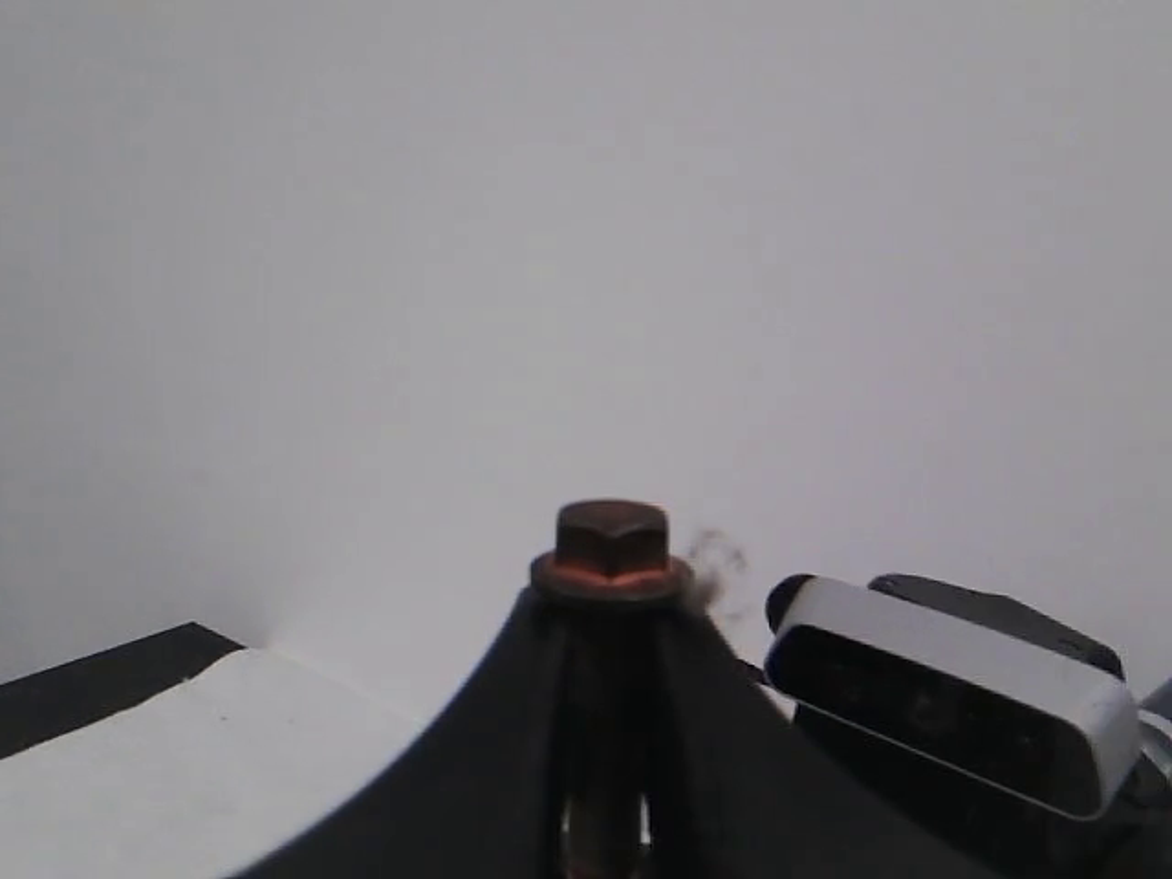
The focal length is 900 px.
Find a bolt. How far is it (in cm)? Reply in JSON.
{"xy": [610, 550], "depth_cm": 10.5}
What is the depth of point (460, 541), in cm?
76.4
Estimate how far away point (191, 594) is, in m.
0.864
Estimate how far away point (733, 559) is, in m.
0.687
